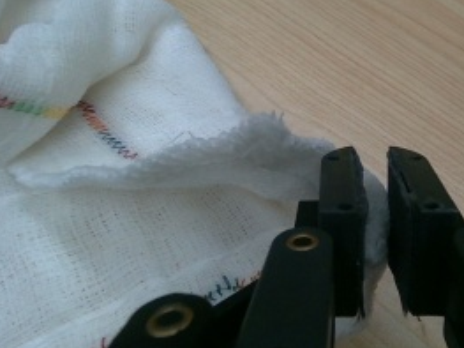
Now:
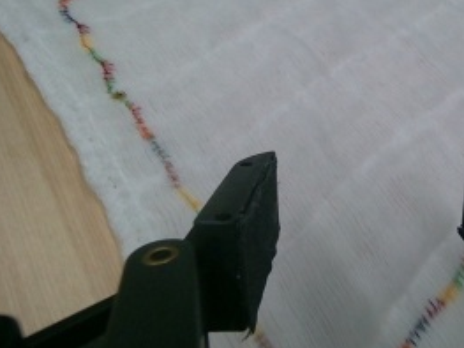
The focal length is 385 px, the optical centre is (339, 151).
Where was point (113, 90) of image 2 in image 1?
out of view
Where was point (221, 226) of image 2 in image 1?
on the gripper
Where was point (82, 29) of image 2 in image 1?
out of view
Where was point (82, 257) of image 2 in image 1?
out of view
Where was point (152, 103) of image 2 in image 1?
out of view
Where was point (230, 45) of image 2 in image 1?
out of view
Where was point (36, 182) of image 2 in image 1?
out of view
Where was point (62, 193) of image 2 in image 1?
out of view
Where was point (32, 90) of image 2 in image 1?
out of view
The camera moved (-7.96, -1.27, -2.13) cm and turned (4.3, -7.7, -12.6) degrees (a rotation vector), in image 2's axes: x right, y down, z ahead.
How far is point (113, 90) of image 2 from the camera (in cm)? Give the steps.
Match in image 1: out of view, so can't triangulate
Depth by eye ~ 17.3 cm
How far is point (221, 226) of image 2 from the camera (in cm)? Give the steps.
Match in image 1: it moves with the camera, so can't triangulate
Depth by eye ~ 6.6 cm
